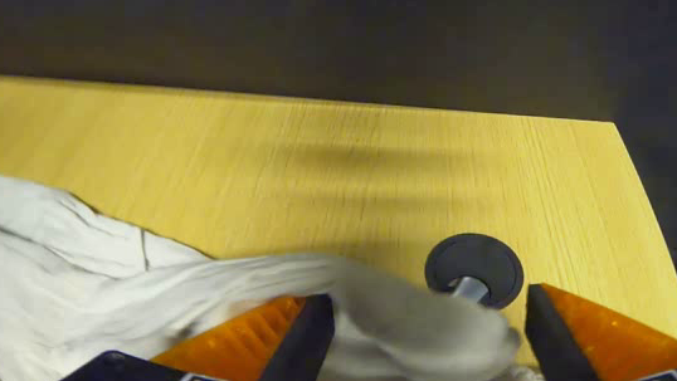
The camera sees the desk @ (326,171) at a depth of 11 in.
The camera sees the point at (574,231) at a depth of 10 in.
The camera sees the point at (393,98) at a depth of 12 in.
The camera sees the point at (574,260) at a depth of 9 in.
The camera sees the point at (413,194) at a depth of 11 in.
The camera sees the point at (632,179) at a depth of 11 in.
